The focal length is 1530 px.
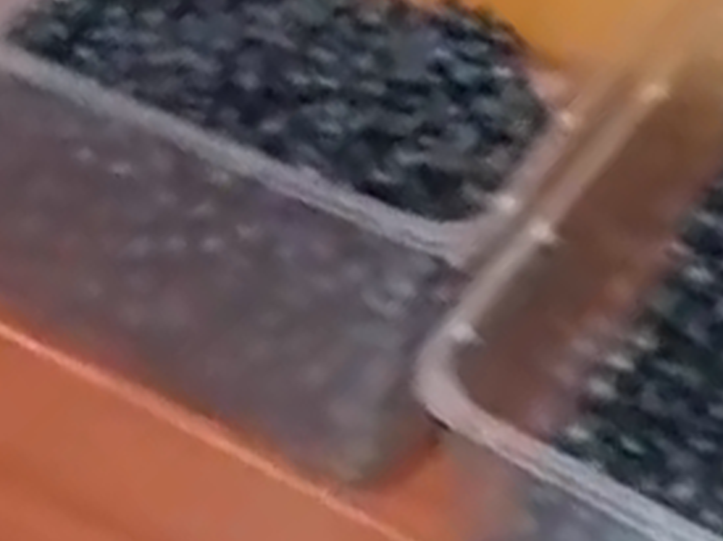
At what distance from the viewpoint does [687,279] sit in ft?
1.758

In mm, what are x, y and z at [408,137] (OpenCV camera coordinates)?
(18, -52, 596)

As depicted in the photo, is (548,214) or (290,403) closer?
(548,214)

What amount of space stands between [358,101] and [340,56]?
3.0cm

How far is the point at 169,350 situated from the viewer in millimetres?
522

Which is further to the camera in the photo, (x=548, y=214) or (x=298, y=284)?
(x=298, y=284)

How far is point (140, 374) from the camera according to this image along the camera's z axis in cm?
52.7

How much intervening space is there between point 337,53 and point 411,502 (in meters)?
0.193

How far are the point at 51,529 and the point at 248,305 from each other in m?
0.104

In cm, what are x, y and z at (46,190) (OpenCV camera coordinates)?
(-12.2, -3.1, 58.3)

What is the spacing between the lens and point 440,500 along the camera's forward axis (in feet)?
1.702

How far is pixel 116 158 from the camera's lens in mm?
565

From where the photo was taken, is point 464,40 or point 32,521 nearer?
point 32,521

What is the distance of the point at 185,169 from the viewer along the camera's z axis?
0.558 m

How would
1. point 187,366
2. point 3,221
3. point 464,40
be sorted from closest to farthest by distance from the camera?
point 187,366 → point 3,221 → point 464,40

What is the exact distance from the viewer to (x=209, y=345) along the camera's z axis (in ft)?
1.703

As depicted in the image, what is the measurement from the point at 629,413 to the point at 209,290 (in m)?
0.145

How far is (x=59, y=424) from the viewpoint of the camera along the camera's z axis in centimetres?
57.1

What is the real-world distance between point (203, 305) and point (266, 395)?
3.7cm

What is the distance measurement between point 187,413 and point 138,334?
0.032 m

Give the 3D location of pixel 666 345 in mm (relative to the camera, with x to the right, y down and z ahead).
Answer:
(103, 25, 528)

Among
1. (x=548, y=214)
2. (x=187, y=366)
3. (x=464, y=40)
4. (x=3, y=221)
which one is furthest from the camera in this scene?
(x=464, y=40)

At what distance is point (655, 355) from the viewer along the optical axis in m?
0.525
